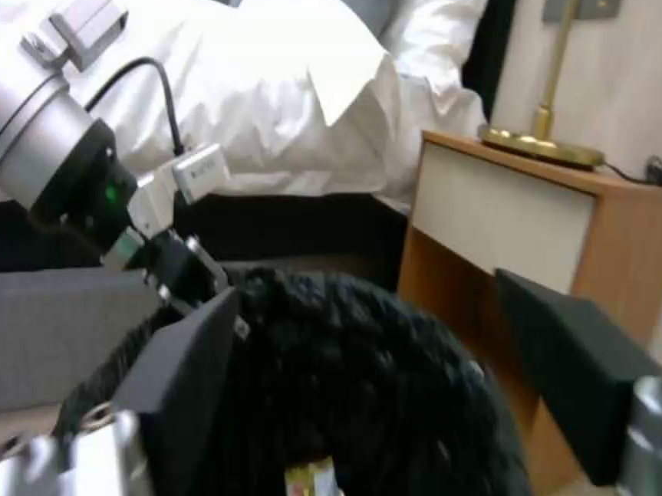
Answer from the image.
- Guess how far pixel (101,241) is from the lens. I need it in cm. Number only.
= 31.1
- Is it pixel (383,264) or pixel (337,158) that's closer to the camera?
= pixel (337,158)
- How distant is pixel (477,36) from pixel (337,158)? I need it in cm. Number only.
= 53.6
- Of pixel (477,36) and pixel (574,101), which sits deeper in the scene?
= pixel (477,36)
